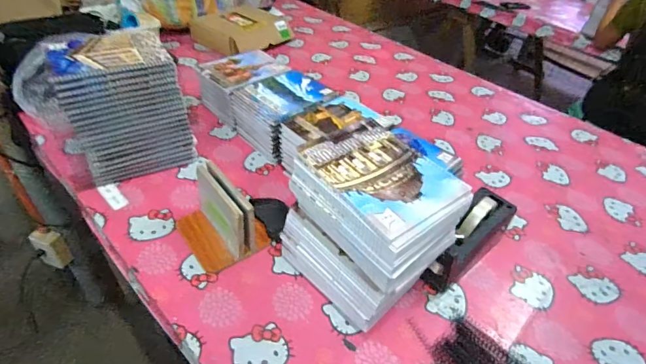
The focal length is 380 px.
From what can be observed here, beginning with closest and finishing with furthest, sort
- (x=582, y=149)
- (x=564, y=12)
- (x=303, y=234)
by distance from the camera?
(x=303, y=234) → (x=582, y=149) → (x=564, y=12)

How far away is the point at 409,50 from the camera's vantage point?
1.395 meters

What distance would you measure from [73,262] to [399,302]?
3.668ft

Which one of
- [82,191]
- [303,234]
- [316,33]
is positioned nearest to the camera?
[303,234]

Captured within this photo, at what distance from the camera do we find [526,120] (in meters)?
1.119

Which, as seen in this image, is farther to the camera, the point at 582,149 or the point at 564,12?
the point at 564,12

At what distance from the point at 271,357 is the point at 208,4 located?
1.205 m

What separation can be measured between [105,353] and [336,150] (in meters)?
1.263

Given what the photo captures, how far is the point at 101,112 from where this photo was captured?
2.228 feet

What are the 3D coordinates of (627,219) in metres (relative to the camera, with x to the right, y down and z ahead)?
(0.667, 0.082, 0.824)

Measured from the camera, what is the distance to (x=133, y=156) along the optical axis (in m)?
0.761

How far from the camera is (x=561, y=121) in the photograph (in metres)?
1.130

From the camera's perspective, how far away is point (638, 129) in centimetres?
159.5

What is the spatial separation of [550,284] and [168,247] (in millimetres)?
680

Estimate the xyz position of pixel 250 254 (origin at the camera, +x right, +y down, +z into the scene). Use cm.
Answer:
(-12.8, 12.9, 66.7)

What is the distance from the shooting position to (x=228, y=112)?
90.9cm

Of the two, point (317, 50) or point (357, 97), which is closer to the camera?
point (357, 97)

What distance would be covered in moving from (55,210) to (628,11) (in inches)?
85.58

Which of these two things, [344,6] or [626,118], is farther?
[344,6]

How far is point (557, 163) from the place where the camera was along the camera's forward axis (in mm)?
960

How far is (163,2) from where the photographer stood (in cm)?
123.9

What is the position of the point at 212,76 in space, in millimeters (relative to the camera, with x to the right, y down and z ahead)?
(-264, -253, 901)

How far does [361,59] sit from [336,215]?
0.956m
